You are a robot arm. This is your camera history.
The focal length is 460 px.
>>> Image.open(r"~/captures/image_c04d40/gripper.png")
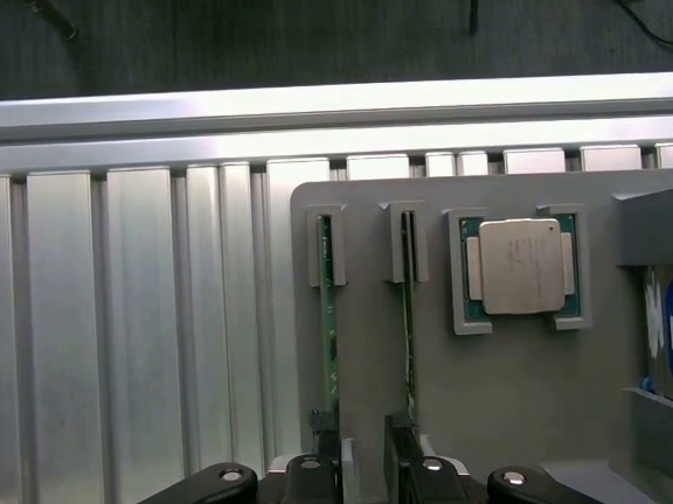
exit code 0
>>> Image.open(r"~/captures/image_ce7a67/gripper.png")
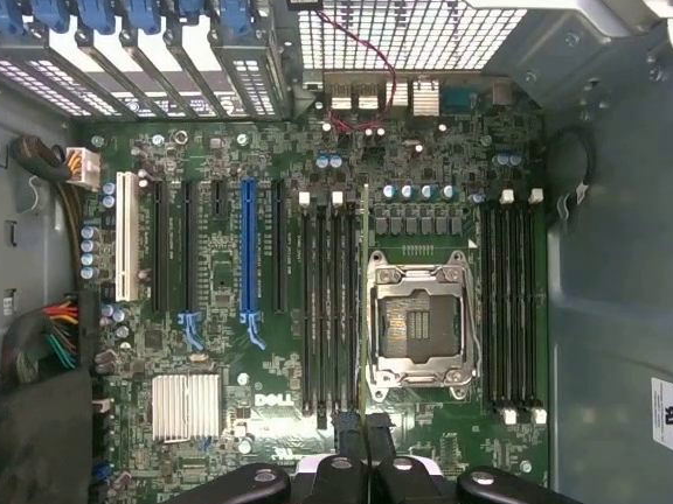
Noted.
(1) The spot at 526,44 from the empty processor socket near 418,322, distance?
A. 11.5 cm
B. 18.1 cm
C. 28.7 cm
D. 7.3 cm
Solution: B
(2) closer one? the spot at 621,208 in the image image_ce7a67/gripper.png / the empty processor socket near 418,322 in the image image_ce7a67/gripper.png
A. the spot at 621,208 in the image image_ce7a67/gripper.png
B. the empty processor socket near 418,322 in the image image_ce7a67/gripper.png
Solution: A
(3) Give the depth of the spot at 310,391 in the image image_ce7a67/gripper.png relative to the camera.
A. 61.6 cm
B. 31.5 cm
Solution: B
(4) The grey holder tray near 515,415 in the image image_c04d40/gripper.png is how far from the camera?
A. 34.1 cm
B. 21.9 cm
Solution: B
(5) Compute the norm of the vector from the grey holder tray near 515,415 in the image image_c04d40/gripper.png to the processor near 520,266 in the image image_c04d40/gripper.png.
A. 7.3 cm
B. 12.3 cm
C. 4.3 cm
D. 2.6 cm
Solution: A
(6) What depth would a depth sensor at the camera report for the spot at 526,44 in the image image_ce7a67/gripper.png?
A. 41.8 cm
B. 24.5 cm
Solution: B
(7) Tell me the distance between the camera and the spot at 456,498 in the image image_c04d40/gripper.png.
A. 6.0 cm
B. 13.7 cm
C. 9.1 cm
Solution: C
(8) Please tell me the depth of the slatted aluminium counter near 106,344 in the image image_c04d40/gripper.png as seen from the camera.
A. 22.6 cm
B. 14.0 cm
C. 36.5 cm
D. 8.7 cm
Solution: A
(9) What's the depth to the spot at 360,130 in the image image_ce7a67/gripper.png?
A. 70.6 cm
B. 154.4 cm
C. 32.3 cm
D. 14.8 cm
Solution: C
